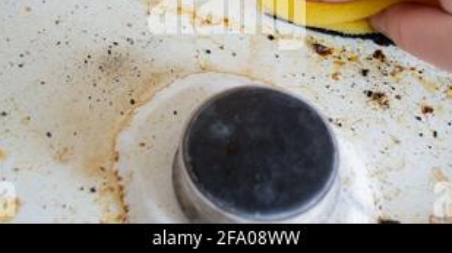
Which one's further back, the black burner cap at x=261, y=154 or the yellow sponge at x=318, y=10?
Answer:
The yellow sponge
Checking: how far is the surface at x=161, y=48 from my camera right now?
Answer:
51.9 cm
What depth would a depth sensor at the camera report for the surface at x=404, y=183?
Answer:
48.0 cm
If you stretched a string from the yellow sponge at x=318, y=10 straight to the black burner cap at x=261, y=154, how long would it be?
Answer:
10.9 cm
